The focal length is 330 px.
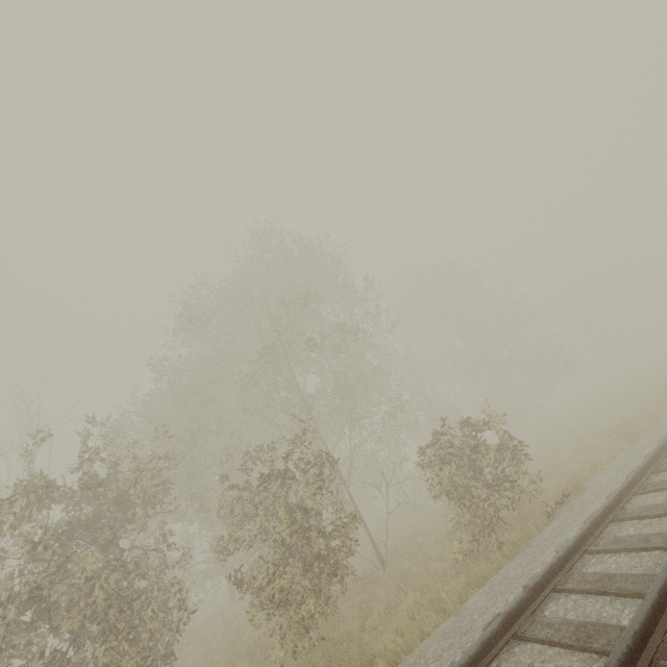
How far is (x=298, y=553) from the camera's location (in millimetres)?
7441

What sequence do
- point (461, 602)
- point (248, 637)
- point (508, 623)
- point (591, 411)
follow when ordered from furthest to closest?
point (591, 411), point (248, 637), point (461, 602), point (508, 623)

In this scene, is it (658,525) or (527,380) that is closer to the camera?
(658,525)

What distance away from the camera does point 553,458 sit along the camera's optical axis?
46.6ft

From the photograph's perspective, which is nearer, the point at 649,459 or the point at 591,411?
the point at 649,459

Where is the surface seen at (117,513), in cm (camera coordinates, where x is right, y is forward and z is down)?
(-534, 823, 444)

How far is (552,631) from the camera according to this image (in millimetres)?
3775

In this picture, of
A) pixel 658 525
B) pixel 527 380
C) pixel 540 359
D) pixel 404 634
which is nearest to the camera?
pixel 658 525

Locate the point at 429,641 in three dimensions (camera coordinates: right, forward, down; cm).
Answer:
(150, 520, 480)

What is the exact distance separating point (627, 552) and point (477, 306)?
31.9 metres

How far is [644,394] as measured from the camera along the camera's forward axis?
1653 cm

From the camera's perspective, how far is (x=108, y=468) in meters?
8.37

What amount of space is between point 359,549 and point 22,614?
11.5 m

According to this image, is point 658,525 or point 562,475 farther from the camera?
point 562,475

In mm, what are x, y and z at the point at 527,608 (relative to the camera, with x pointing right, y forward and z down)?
(2518, 4320, 3558)

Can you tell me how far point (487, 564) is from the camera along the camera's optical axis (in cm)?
773

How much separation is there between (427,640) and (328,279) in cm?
1800

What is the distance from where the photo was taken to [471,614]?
534 cm

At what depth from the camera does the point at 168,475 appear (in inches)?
545

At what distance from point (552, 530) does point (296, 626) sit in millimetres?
5579

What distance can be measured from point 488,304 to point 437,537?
96.8ft

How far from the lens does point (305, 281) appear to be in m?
20.5
